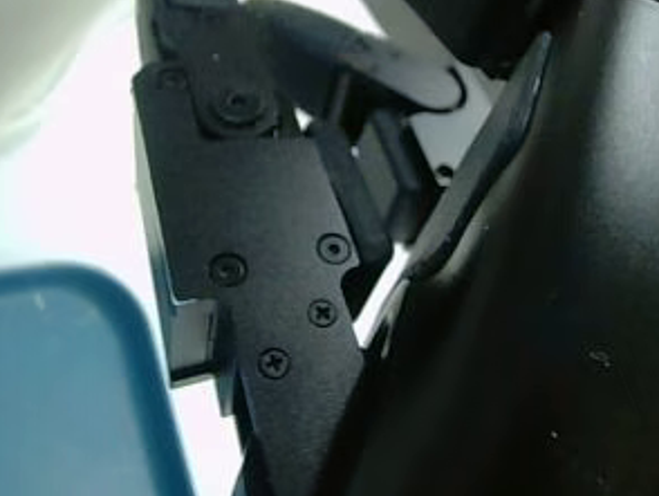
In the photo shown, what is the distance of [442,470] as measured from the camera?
5.6 cm

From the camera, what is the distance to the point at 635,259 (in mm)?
58

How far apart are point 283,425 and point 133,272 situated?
24.8cm

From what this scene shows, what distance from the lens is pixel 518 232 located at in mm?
59

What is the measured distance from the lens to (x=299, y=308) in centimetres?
7.5

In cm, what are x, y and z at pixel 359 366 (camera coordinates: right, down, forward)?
(0.3, 1.2, 7.3)

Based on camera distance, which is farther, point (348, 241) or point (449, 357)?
point (348, 241)

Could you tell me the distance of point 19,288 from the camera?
26.1cm

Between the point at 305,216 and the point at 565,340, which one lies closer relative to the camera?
the point at 565,340

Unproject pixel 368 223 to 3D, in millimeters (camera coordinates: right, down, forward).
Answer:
(5, -3, 85)

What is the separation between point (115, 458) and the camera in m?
0.267

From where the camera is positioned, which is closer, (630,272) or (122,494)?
(630,272)

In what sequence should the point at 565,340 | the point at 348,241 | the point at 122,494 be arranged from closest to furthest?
1. the point at 565,340
2. the point at 348,241
3. the point at 122,494

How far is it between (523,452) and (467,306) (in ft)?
0.041

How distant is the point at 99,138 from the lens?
1.032 feet

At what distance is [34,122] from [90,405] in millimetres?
119

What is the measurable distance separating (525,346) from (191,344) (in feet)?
0.124

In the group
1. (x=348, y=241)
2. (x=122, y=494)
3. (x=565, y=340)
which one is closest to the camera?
(x=565, y=340)

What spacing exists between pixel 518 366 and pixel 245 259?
0.033 meters

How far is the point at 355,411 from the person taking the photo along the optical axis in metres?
0.070

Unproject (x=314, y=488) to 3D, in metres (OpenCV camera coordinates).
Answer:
(-0.001, 0.022, 0.067)

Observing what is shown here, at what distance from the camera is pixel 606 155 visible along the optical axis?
0.200 ft

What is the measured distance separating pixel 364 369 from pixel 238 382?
1.3 cm
